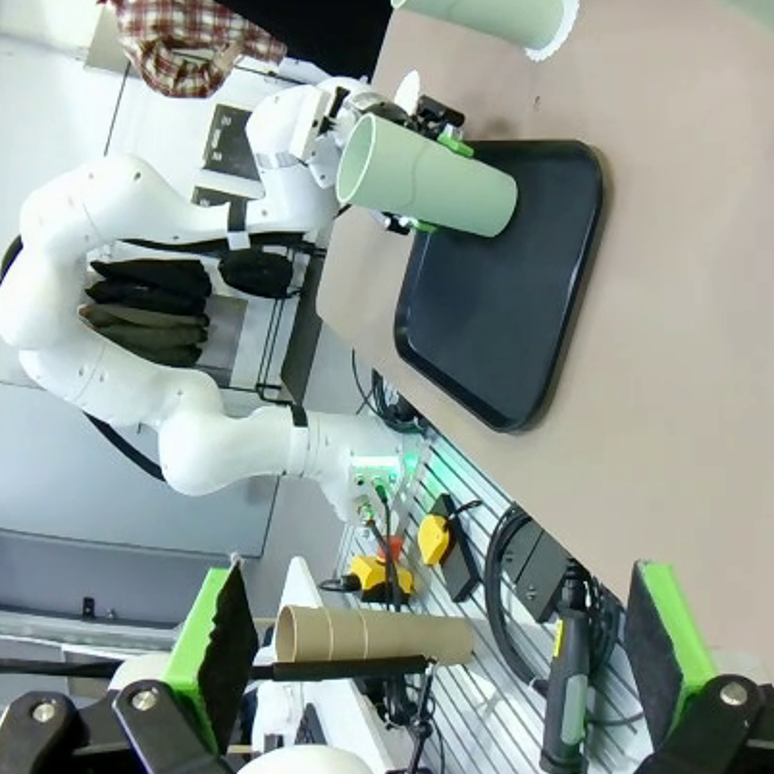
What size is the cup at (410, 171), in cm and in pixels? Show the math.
Actual size ≈ 17.3 cm
Edges: (344, 155), (517, 199)
Size in the image = √((517 − 344)² + (199 − 155)²) = 179 px
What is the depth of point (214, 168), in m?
4.116
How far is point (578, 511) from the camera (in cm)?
51.9
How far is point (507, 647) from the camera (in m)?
0.803
